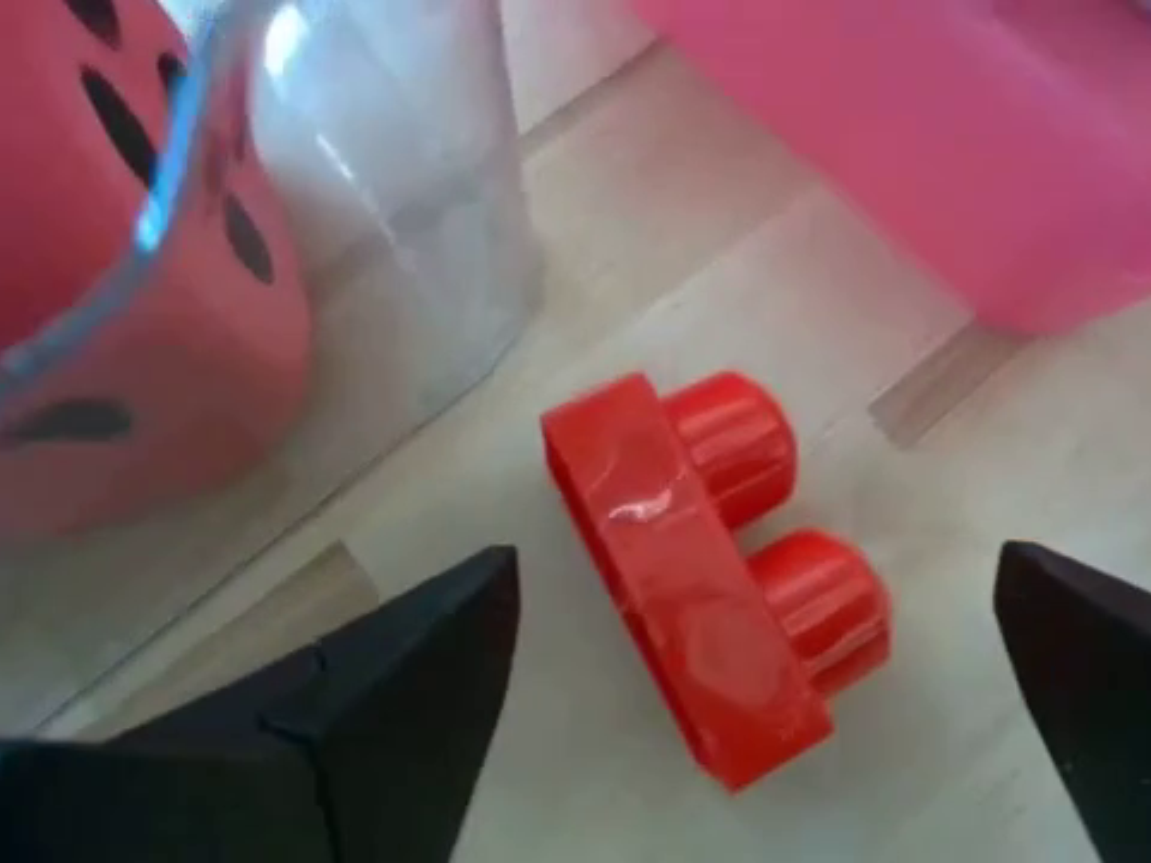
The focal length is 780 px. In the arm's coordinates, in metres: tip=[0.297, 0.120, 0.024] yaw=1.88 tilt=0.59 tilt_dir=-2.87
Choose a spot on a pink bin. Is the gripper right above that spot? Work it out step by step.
Pink bin: at (1049, 145)
Going straight down, the gripper lands at: (760, 576)
Gap right in the image ≈ 0.038 m
Gap up in the image ≈ 0.056 m
Image right, in the arm's axes = (cos(yaw), sin(yaw)) = (cos(1.88), sin(1.88)) = (-0.304, 0.953)
Image up, in the arm's axes = (-sin(yaw), cos(yaw)) = (-0.953, -0.304)
Move = gap right × image right + gap up × image up = 0.038 × (-0.304, 0.953) + 0.056 × (-0.953, -0.304) = (-0.065, 0.019) m
Goal = tip + move = (0.297, 0.120) + (-0.065, 0.019) = (0.232, 0.139) m
Distance to move = √((-0.065)² + 0.019²) = 0.068 m
Lined up (within 0.02 m)? 0.068 ≥ 0.02, so no
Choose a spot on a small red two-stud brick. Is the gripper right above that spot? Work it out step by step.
Small red two-stud brick: at (715, 571)
Going straight down, the gripper lands at: (760, 576)
Gap right in the image ≈ -0.007 m
Gap up in the image ≈ 0.001 m
Image right, in the arm's axes = (cos(yaw), sin(yaw)) = (cos(1.88), sin(1.88)) = (-0.304, 0.953)
Image up, in the arm's axes = (-sin(yaw), cos(yaw)) = (-0.953, -0.304)
Move = gap right × image right + gap up × image up = -0.007 × (-0.304, 0.953) + 0.001 × (-0.953, -0.304) = (0.001, -0.007) m
Goal = tip + move = (0.297, 0.120) + (0.001, -0.007) = (0.298, 0.113) m
Distance to move = √(0.001² + (-0.007)²) = 0.007 m
Lined up (within 0.02 m)? 0.007 < 0.02, so yes
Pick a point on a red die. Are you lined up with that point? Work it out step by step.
Red die: at (87, 264)
Going straight down, the gripper lands at: (760, 576)
Gap right in the image ≈ -0.081 m
Gap up in the image ≈ 0.033 m
Image right, in the arm's axes = (cos(yaw), sin(yaw)) = (cos(1.88), sin(1.88)) = (-0.304, 0.953)
Image up, in the arm's axes = (-sin(yaw), cos(yaw)) = (-0.953, -0.304)
Move = gap right × image right + gap up × image up = -0.081 × (-0.304, 0.953) + 0.033 × (-0.953, -0.304) = (-0.007, -0.087) m
Goal = tip + move = (0.297, 0.120) + (-0.007, -0.087) = (0.290, 0.033) m
Distance to move = √((-0.007)² + (-0.087)²) = 0.087 m
Lined up (within 0.02 m)? 0.087 ≥ 0.02, so no
